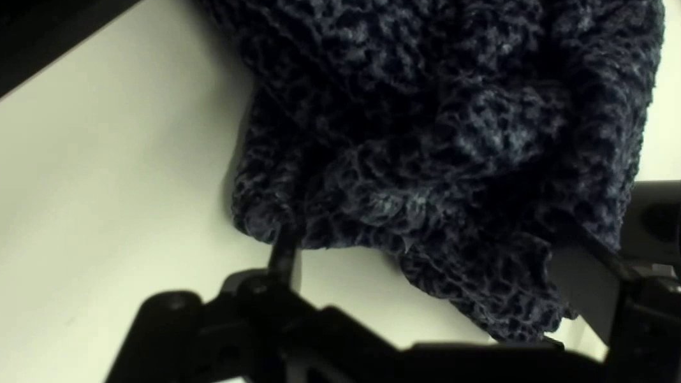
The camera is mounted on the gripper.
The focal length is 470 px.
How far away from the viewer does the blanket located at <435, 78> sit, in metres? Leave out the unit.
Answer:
0.233
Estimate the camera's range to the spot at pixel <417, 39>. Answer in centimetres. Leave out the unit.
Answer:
23.9
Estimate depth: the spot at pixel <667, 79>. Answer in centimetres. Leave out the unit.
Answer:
67.0
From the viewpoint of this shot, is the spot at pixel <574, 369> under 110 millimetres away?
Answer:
yes
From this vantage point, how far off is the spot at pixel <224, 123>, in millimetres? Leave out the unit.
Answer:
291
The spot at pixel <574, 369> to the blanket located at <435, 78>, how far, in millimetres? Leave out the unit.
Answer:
169
